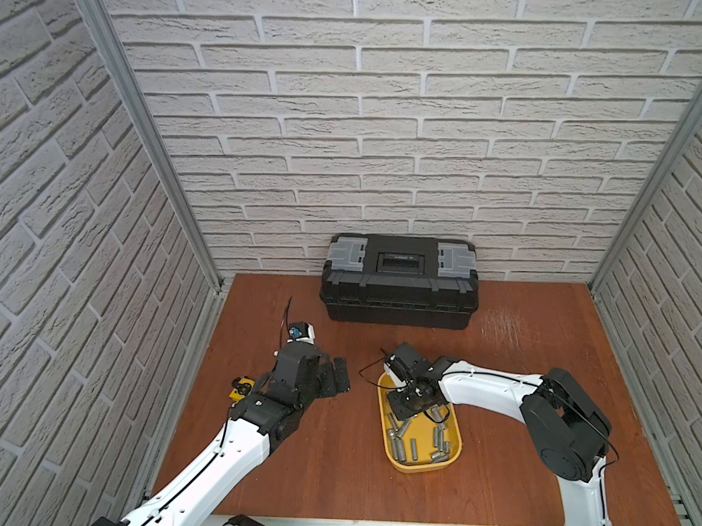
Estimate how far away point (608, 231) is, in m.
1.129
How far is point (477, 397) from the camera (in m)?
0.633
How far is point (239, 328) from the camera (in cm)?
112.1
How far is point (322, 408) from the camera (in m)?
0.967
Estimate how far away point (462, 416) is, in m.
0.964
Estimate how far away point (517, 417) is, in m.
0.576
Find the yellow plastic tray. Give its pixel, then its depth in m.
(414, 443), 0.905 m
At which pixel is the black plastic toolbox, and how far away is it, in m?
(374, 280), 1.005 m
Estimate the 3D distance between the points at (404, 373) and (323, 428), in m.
0.290
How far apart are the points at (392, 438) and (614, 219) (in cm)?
84.4
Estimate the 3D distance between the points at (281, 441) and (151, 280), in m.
0.589
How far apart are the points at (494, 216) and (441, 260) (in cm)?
21.1
